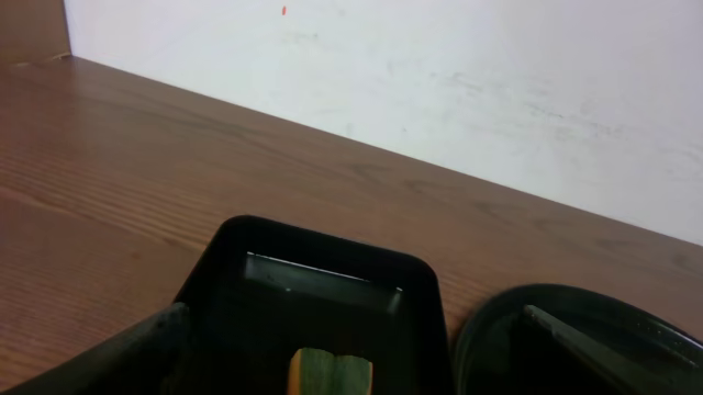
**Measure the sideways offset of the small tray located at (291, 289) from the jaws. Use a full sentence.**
The side offset from the fingertips to the small tray located at (291, 289) works out to 5.3 centimetres to the left.

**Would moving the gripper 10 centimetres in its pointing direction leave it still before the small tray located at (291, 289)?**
Yes.

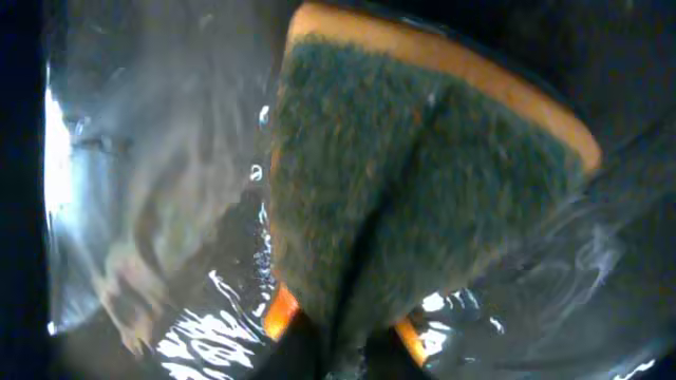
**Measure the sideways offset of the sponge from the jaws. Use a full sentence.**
The side offset from the fingertips to the sponge works out to 1.9 centimetres to the right.

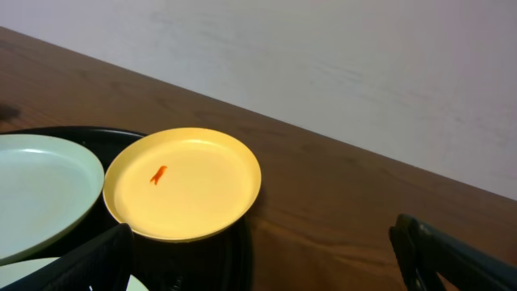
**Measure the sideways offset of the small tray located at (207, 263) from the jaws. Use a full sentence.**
The side offset from the fingertips to the small tray works out to 5.0 centimetres to the left.

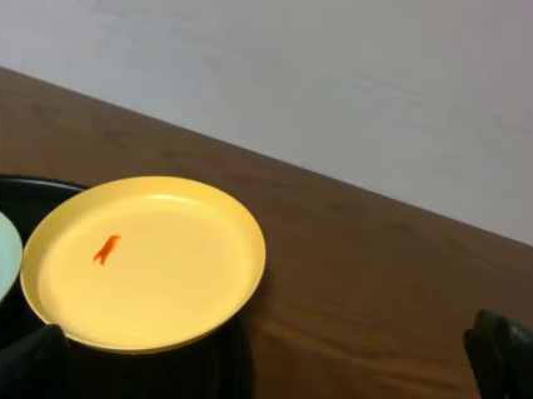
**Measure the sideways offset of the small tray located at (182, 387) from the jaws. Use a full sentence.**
The side offset from the fingertips to the small tray works out to 5.0 centimetres to the left.

